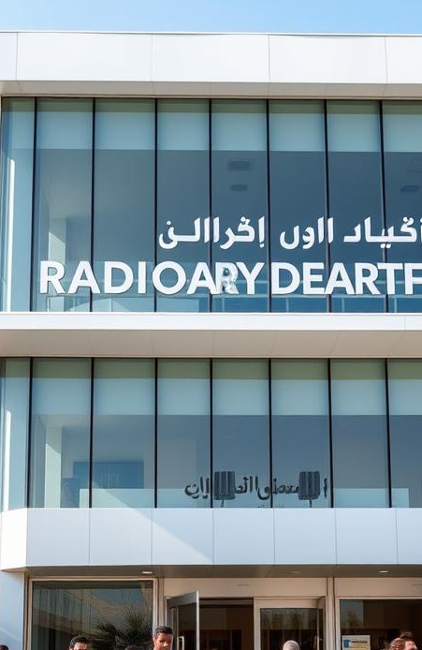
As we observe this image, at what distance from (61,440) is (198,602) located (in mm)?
3290

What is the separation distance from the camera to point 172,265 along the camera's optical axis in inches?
792

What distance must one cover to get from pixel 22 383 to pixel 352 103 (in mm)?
7012

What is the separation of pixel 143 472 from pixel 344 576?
148 inches

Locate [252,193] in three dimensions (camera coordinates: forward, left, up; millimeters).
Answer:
(20550, -663, 2116)

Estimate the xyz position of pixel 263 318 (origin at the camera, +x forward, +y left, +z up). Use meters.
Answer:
(19.14, -0.79, 0.09)

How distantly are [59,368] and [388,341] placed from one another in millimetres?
5210

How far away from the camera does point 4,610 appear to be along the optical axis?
1928 cm

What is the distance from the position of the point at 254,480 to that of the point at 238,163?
5.10 m

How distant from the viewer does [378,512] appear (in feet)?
62.6

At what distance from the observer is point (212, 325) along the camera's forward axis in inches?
754

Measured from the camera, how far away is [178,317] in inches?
758

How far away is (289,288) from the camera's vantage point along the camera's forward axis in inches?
790

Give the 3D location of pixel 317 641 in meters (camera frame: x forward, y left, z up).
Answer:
(20.58, -1.73, -5.11)

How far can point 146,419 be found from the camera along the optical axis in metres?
20.0

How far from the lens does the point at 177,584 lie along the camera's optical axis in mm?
20525

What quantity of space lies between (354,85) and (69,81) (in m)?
4.53

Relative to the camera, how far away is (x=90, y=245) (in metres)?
20.2
